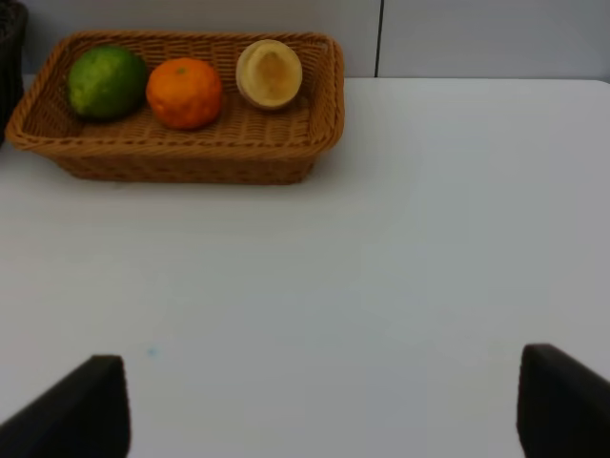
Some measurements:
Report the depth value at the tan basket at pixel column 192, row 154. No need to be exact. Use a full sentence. In camera coordinates, the tan basket at pixel column 192, row 154 has a depth of 53 centimeters.
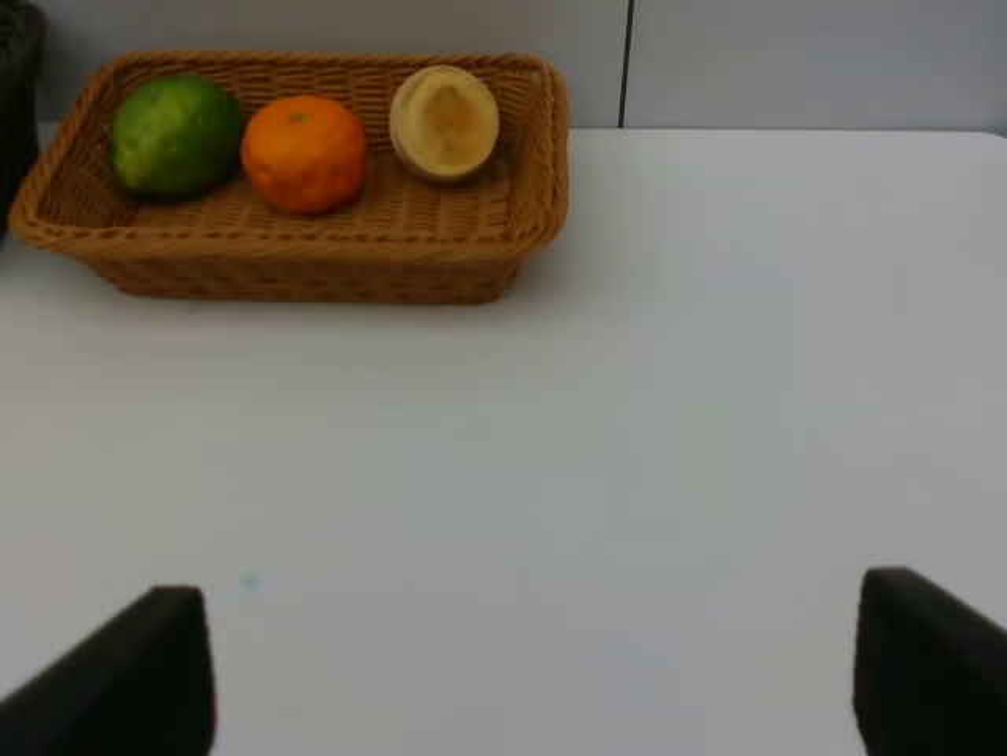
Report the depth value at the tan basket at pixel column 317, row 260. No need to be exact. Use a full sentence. In camera coordinates, the tan basket at pixel column 317, row 260 has a depth of 54 centimeters.
